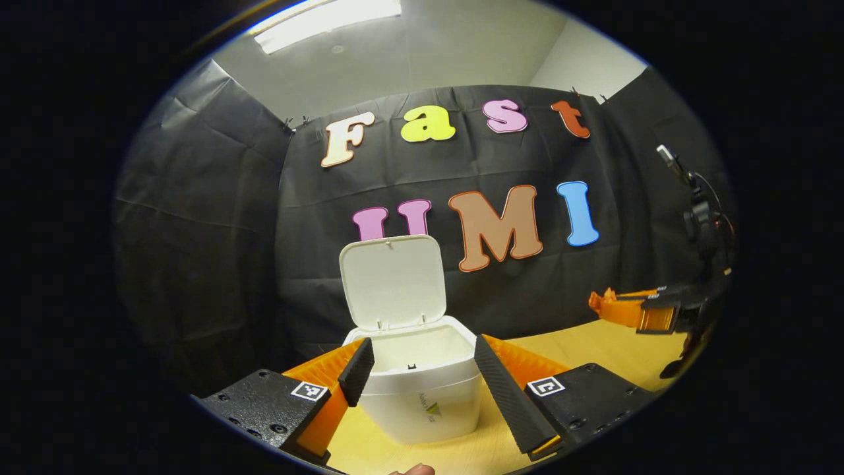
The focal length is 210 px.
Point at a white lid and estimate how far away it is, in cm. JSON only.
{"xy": [391, 266], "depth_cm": 36.9}
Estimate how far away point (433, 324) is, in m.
0.371
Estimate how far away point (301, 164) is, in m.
0.836
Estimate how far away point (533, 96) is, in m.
0.649
